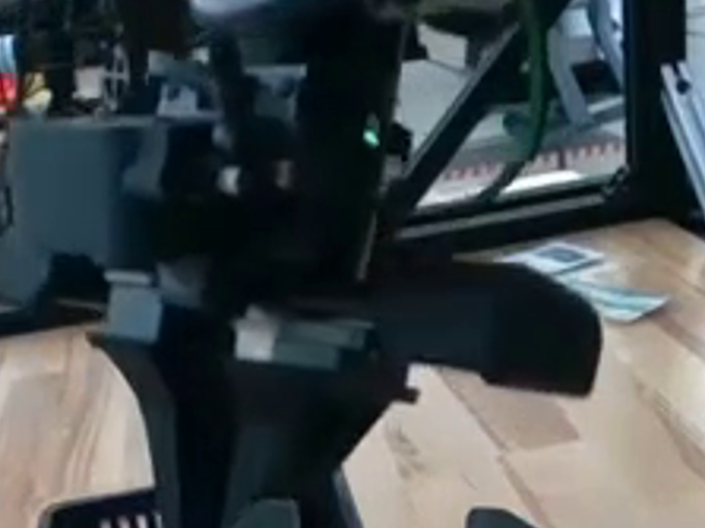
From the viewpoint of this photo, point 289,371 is 25 cm away.
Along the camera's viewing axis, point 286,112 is 24 cm out.
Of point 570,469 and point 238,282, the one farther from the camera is point 570,469.
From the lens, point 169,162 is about 23 cm away.
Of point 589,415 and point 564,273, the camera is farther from point 564,273.
